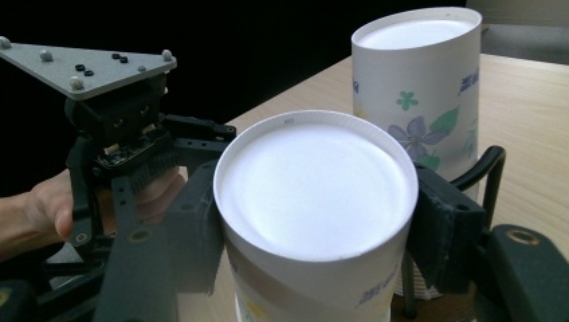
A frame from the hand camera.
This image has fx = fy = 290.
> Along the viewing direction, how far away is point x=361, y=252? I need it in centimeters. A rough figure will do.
6
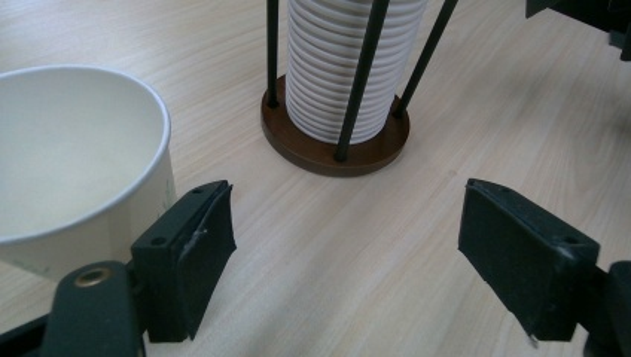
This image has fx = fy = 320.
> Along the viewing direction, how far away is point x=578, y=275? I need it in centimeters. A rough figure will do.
6
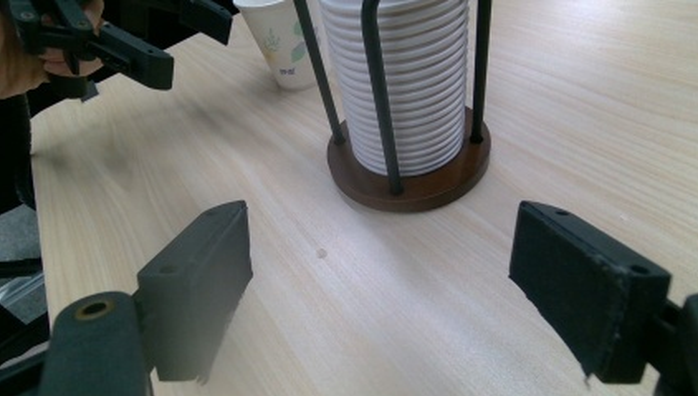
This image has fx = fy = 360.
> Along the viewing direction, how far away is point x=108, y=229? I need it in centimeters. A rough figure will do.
26
